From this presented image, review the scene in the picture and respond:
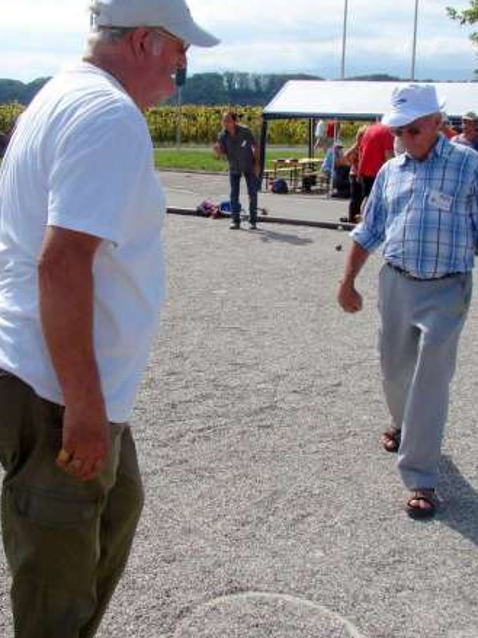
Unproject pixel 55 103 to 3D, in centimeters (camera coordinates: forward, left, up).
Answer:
(223, 43, 50)

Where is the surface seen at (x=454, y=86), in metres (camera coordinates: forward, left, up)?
(20.71, -4.60, 4.98)

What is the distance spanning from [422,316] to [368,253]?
623 millimetres

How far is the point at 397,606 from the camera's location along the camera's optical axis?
3.65 meters

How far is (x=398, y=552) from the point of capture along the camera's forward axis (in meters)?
4.11

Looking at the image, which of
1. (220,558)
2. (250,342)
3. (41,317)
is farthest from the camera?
(250,342)

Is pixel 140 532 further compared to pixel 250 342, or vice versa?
pixel 250 342

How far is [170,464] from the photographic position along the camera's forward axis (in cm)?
495

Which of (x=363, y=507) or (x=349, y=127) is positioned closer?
(x=363, y=507)

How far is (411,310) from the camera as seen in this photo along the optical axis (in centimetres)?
474

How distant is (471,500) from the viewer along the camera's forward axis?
4.74 meters

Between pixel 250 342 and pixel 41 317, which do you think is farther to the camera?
pixel 250 342

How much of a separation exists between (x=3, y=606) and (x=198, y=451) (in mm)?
1818

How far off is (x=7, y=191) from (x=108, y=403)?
0.58 meters

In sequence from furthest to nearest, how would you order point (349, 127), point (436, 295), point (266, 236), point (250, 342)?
point (349, 127)
point (266, 236)
point (250, 342)
point (436, 295)

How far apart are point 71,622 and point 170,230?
1288 centimetres

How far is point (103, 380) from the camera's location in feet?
7.77

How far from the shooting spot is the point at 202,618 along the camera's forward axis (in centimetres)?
348

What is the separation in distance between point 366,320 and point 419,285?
402 cm

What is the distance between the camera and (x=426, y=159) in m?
4.71

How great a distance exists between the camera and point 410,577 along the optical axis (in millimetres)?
3887

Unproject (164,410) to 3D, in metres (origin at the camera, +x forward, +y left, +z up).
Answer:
(5.83, 0.45, -0.55)

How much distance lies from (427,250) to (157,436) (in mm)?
1806
